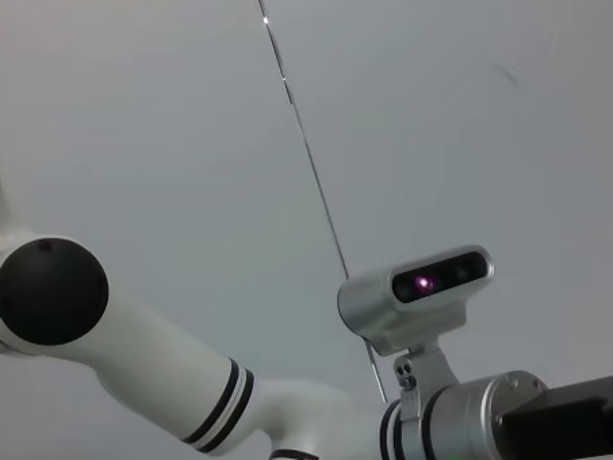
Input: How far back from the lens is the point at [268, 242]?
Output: About 84.9 cm from the camera.
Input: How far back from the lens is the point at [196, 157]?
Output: About 84.9 cm from the camera.
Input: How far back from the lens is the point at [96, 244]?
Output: About 83.0 cm from the camera.
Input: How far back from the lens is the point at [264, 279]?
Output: About 84.5 cm from the camera.
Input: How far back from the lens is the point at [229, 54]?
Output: About 86.2 cm from the camera.
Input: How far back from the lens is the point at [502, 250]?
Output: About 87.1 cm from the camera.
